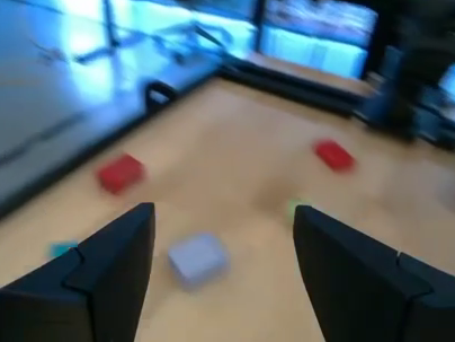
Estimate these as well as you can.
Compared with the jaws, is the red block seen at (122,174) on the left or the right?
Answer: left
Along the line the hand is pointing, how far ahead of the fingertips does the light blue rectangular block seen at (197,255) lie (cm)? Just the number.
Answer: 24.3
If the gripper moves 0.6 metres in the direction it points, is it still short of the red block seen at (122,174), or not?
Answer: No.
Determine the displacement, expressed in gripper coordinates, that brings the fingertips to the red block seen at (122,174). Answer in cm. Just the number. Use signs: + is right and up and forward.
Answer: -10.5, -14.3, 37.4
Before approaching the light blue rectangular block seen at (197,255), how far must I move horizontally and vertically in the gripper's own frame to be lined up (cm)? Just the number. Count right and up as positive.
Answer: -0.2, -18.4
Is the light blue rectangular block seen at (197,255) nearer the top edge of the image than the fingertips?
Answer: No.
